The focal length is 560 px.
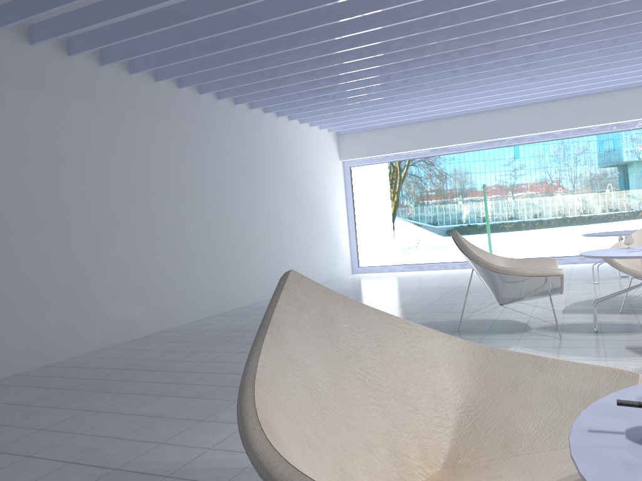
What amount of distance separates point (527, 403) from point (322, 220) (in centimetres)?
757

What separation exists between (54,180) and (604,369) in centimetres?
422

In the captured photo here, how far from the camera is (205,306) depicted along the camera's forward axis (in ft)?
19.8

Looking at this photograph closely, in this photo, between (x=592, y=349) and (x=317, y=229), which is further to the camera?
(x=317, y=229)

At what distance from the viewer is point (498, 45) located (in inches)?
216

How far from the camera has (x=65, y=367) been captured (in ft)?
13.4

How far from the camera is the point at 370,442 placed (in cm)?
128

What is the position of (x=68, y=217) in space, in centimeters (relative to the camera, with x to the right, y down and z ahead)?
(-204, -18, 449)

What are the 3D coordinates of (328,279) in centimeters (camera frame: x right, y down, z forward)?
(13, 63, 895)

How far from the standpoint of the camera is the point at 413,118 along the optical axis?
8.72 m

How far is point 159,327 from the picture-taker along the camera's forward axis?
5.36m

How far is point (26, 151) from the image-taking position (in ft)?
13.7

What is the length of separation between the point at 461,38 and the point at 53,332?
4414mm

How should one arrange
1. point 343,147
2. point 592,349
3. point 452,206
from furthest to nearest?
point 452,206
point 343,147
point 592,349

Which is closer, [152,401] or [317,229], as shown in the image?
[152,401]

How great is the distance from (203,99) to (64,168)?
2.15 m

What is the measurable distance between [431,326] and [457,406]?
3.07 meters

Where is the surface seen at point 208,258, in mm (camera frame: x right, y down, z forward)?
(-1240, 204, 6126)

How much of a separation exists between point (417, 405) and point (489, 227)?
31.1 feet

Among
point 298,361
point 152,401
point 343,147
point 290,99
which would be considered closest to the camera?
point 298,361

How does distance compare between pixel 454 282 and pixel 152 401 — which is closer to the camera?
pixel 152 401

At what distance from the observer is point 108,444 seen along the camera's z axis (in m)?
2.42

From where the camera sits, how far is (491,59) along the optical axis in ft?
19.2
